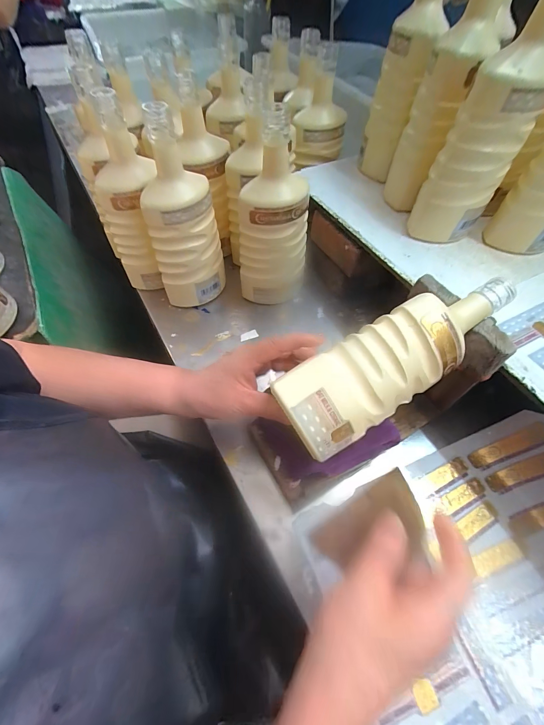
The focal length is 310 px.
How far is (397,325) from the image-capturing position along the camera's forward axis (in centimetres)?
27.8

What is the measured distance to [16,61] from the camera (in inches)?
37.78

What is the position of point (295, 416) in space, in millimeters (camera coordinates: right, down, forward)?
(20, 46, 263)

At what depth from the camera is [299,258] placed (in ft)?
1.568

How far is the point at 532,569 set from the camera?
324mm

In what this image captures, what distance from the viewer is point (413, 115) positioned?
40.5 centimetres

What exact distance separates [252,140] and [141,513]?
1.525ft

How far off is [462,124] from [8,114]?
146.1 cm

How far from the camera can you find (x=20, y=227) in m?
0.586

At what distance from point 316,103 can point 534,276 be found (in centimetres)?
41.1

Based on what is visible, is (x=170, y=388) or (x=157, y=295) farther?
(x=157, y=295)

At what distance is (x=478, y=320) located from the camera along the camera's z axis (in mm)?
310

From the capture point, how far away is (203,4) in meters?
0.604

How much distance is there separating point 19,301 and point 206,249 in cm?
31.7

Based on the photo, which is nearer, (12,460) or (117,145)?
(12,460)

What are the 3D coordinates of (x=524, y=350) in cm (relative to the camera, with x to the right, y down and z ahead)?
(26.2, -1.2, 32.2)

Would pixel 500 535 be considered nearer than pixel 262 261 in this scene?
Yes

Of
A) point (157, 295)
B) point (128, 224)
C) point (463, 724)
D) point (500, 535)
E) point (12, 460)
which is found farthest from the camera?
point (157, 295)

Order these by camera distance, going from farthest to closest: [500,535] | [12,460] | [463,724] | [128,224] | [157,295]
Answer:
[157,295] > [128,224] > [500,535] > [463,724] > [12,460]

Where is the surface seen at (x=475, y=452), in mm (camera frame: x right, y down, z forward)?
(254, 112, 387)

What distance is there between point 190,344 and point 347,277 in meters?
0.267

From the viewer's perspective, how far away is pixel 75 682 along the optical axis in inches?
5.79

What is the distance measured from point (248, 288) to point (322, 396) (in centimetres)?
28.7
